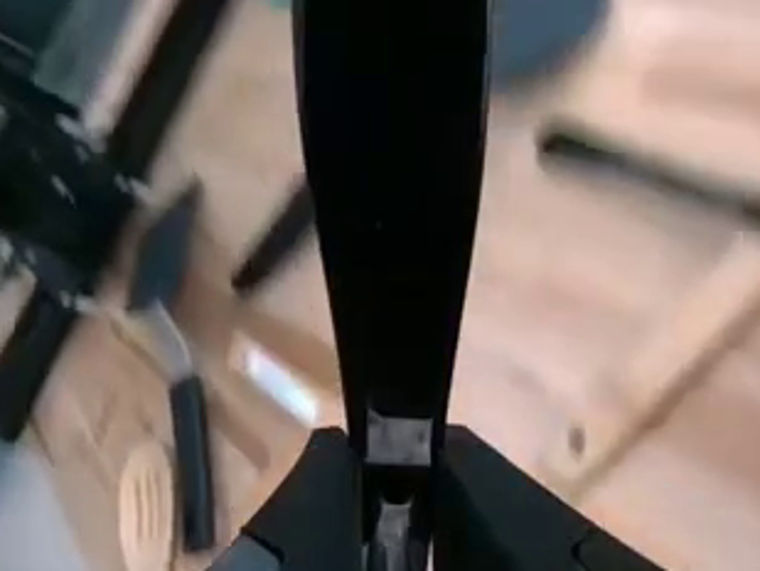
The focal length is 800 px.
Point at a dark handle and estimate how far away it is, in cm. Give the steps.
Pixel: (188, 395)
Edge pixels: (186, 377), (200, 549)
Size in the image = sqrt((200 - 186)^2 + (549 - 377)^2) = 173 px
True size ≈ 11.4 cm
Distance = focal length * true size / size in the image = 800 * 11.4 / 173 = 52.7 cm
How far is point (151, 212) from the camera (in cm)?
65.7
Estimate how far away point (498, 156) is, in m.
0.41
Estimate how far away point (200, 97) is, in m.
0.66
